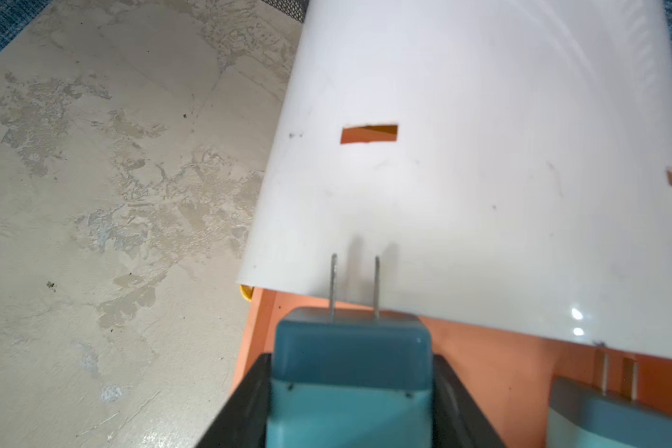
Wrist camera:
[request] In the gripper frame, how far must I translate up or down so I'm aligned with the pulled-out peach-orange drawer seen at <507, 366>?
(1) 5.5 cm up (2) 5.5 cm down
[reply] (2)
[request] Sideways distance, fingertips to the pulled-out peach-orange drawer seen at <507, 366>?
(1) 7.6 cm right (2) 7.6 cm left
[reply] (1)
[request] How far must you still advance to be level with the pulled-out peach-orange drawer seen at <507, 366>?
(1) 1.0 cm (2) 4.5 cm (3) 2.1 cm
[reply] (2)
